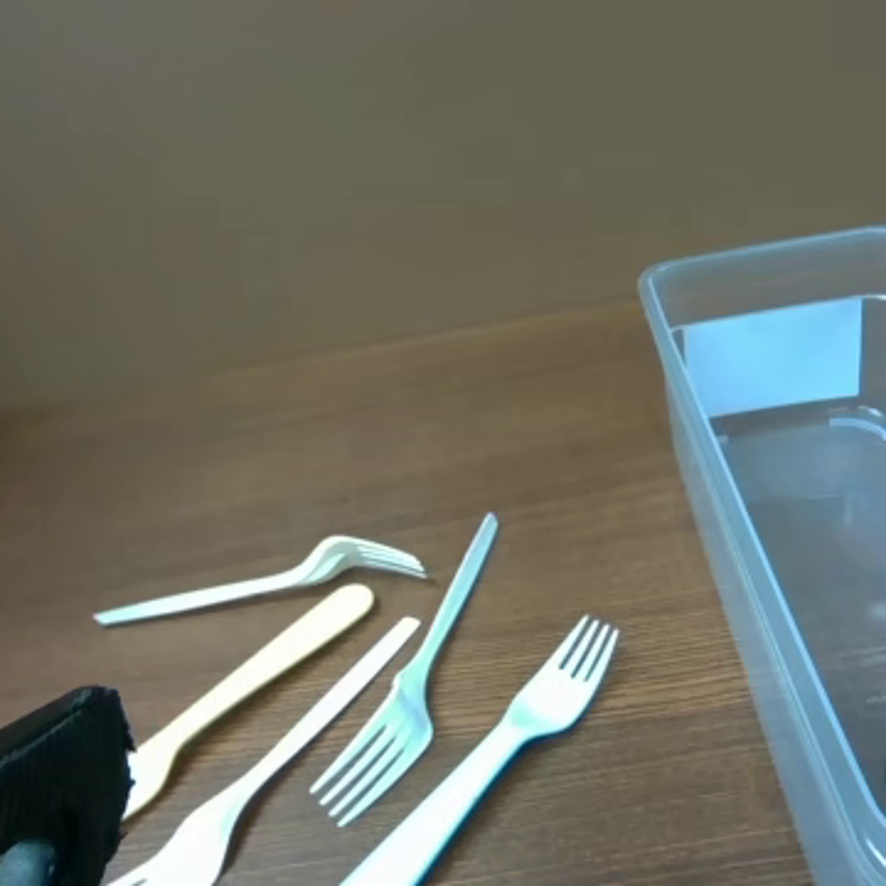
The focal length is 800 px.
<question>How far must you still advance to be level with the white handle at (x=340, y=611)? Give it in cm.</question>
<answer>22.4 centimetres</answer>
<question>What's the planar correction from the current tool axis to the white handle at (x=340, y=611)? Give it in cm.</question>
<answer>7.9 centimetres left, then 15.7 centimetres down</answer>
